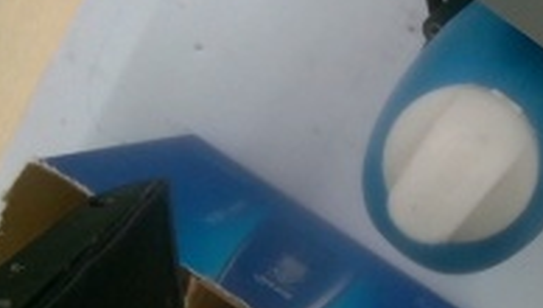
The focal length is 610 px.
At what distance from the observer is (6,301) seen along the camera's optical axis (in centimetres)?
6.8

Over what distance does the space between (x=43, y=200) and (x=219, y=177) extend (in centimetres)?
10.8

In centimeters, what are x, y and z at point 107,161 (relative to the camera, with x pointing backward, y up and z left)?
(-34.3, -0.4, 8.5)

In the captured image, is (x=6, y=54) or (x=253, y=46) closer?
(x=253, y=46)

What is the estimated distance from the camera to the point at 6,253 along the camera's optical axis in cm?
33.1

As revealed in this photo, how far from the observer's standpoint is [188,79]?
45.2cm

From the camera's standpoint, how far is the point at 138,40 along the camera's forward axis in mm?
460

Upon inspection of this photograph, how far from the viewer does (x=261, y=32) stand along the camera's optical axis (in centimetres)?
42.9

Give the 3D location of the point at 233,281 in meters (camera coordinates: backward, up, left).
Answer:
(-0.296, -0.061, 0.017)

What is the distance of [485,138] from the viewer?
122 millimetres

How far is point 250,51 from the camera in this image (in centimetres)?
43.4

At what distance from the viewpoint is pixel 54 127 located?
49.3 centimetres

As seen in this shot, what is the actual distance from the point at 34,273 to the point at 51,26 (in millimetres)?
455

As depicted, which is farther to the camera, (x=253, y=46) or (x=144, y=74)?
(x=144, y=74)

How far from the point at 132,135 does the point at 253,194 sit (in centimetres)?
11.8

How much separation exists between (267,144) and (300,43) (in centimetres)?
7.5

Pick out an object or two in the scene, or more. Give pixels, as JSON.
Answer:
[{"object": "white cap", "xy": [443, 166]}]

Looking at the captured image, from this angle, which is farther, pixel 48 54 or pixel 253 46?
pixel 48 54
